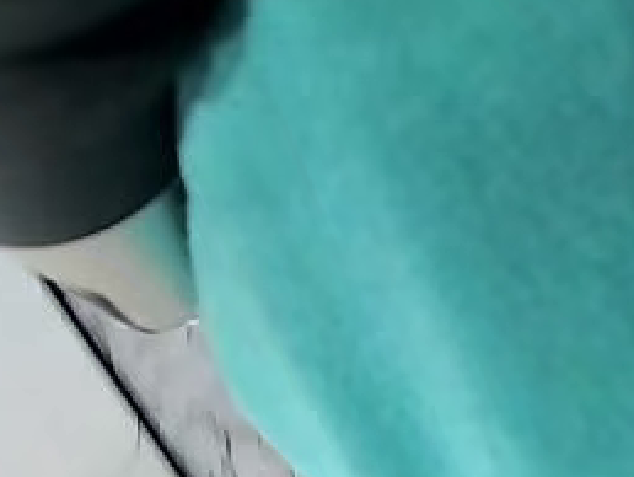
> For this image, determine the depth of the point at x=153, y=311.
Approximately 15.4 cm.
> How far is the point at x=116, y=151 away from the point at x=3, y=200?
Straight line: 1.9 cm.
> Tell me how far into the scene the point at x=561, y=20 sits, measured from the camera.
Around 7.5 cm.
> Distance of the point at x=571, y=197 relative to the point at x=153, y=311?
About 9.7 cm apart.
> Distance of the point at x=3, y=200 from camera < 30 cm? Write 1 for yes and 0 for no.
1
